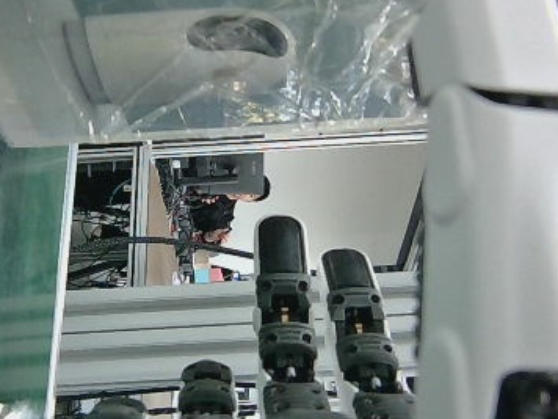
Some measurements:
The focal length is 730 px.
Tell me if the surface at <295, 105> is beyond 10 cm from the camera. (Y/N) Y.
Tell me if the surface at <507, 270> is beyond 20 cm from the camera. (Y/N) N.
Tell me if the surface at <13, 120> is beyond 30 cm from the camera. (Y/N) N.
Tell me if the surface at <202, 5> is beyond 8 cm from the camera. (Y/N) Y.
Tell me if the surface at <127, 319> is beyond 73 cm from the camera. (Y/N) N.
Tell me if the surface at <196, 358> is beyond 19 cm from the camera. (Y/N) Y.
